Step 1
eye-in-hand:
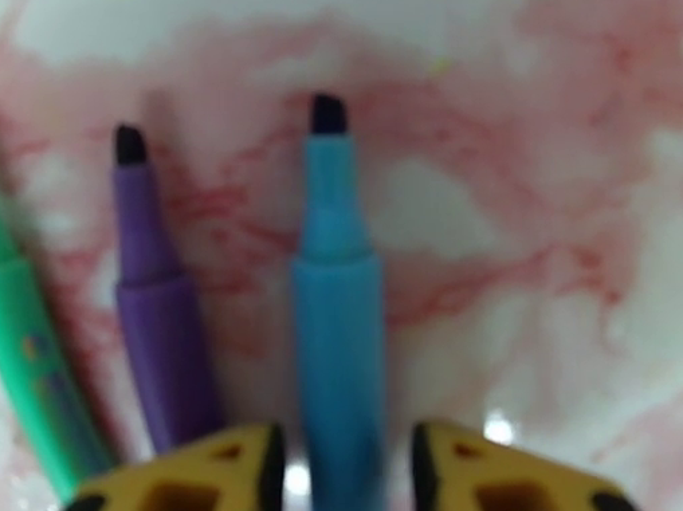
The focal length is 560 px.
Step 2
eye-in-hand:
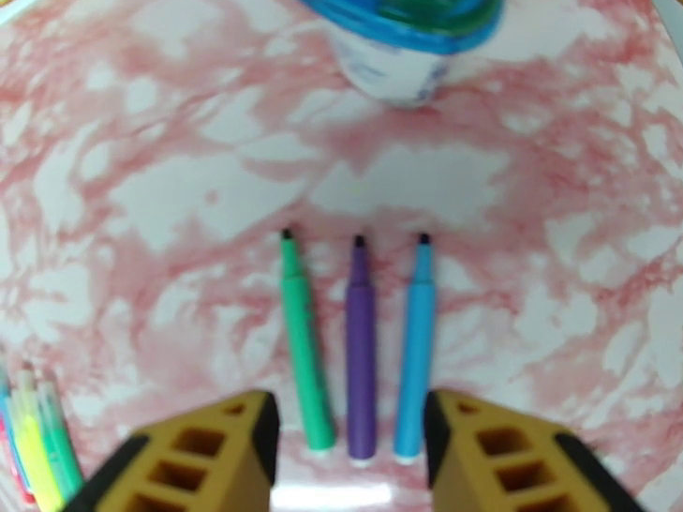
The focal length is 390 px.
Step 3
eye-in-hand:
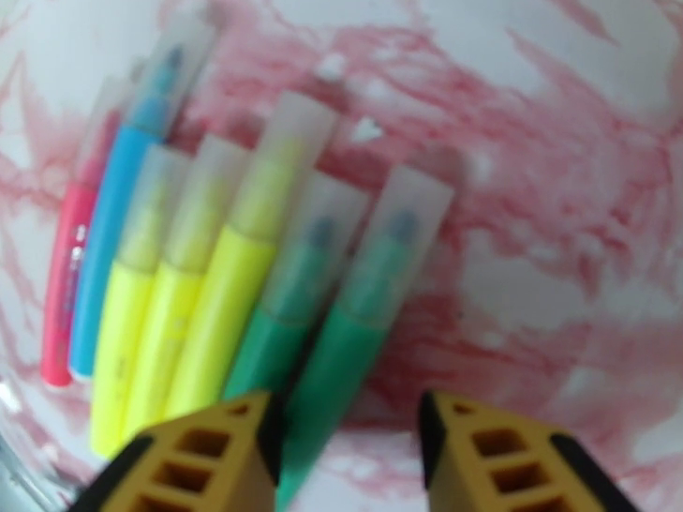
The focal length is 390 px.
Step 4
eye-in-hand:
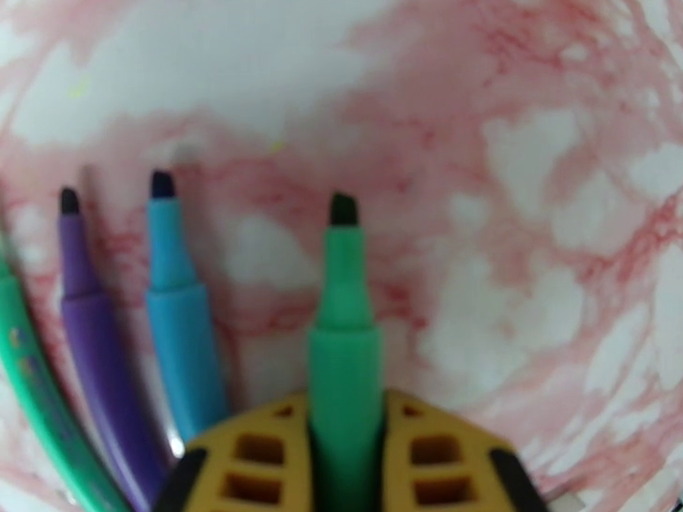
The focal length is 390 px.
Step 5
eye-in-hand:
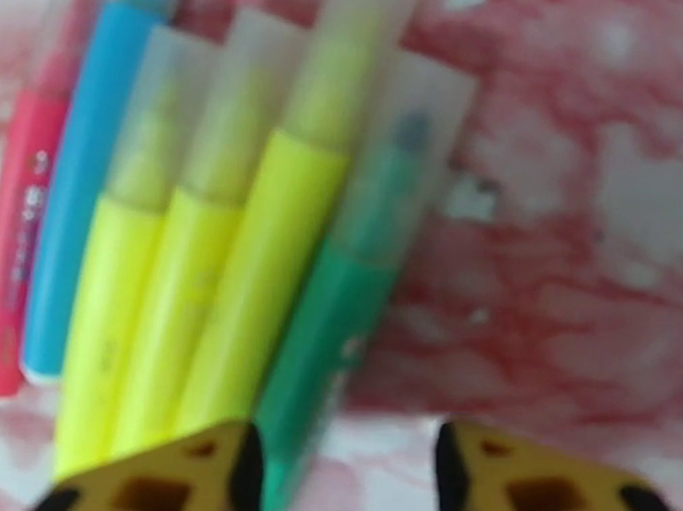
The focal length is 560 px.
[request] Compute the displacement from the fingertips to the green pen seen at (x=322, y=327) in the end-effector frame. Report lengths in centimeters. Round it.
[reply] 1 cm to the left; 1 cm up; 2 cm forward
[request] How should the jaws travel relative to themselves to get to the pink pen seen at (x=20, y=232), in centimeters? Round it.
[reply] 8 cm to the left; 2 cm up; 4 cm forward
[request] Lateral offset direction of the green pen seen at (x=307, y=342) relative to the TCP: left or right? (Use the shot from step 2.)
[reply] Left
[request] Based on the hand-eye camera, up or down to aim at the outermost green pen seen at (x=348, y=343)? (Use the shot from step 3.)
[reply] Up
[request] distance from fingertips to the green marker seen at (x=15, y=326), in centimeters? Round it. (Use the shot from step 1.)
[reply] 7 cm
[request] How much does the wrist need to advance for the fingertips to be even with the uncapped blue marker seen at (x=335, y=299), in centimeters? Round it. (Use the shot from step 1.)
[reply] 1 cm
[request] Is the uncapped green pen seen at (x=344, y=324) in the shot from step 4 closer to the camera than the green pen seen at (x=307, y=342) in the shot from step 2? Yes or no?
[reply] Yes
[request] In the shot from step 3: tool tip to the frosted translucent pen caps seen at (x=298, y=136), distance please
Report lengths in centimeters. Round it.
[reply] 7 cm
